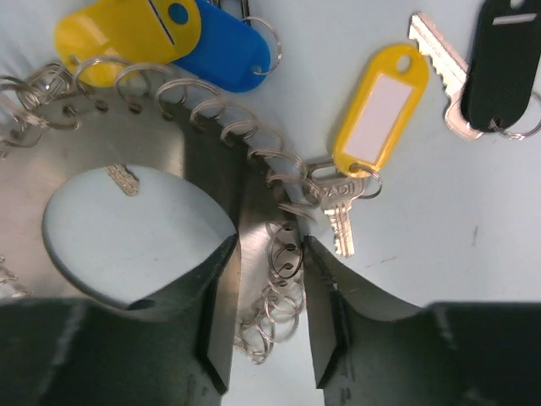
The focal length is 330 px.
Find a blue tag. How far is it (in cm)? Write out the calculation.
Position in the image: (223, 51)
Endpoints: (209, 81), (239, 20)
Span in the image = √((239 − 209)² + (81 − 20)²) = 68 px
Real span ≈ 2.2 cm
Distance = focal length × real span ÷ span in the image = 330 × 2.2 ÷ 68 = 10.7 cm
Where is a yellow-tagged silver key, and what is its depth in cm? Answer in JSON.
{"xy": [377, 105], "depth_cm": 12.6}
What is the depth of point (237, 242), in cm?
14.0
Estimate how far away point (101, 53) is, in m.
0.108
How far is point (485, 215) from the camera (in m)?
0.158
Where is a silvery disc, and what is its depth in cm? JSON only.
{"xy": [161, 144], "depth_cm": 12.6}
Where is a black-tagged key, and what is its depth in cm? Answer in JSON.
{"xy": [505, 60], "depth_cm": 11.8}
